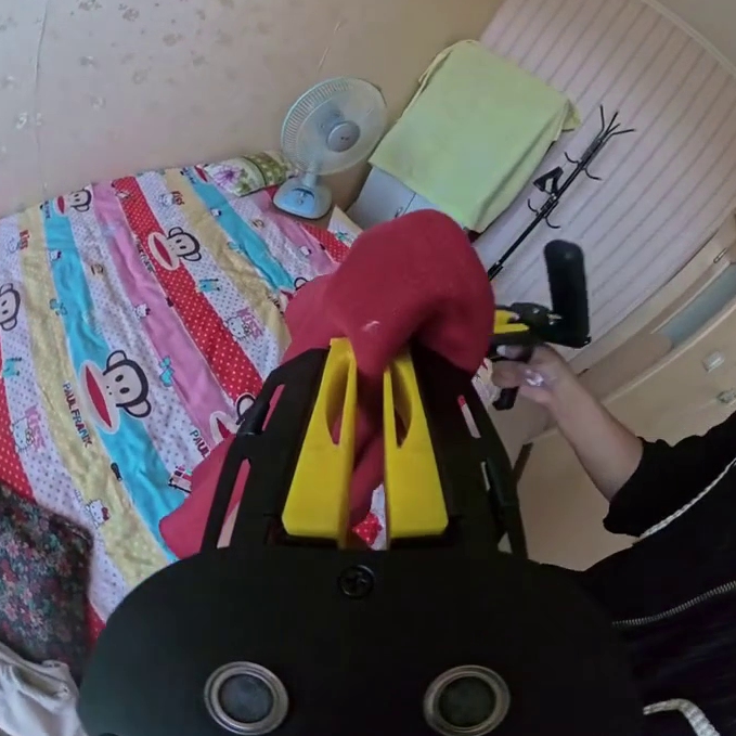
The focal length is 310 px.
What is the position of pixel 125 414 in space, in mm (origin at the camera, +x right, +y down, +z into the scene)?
(-541, 114, 554)

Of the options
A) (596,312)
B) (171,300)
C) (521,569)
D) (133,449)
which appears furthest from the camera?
(596,312)

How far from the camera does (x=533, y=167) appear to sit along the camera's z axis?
1450mm

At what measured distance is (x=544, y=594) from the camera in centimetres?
4.5

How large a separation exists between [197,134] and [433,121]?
142.8 cm

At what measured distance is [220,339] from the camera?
0.76 m

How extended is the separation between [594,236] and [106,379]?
2597 millimetres

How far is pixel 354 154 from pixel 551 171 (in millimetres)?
1233

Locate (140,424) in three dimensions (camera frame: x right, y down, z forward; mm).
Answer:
(-504, 133, 565)

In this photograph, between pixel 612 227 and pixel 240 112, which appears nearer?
pixel 240 112

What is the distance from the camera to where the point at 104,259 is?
70.2 cm

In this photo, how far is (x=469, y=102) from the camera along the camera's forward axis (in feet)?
4.53

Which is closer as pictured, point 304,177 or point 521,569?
point 521,569

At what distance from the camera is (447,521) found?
6.5 cm

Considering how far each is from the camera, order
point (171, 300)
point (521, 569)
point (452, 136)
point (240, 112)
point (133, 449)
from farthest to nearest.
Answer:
point (452, 136) → point (240, 112) → point (171, 300) → point (133, 449) → point (521, 569)

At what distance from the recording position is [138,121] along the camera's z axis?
27.97 inches

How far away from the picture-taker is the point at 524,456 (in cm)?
190.1

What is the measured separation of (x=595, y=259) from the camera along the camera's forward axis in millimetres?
1709

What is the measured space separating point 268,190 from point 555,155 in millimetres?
1757

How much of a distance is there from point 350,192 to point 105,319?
6.185 ft

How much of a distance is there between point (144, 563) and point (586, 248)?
262.7 cm

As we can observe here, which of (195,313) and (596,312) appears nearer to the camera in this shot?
(195,313)

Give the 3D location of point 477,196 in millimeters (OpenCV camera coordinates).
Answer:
(673, -1037, 1613)
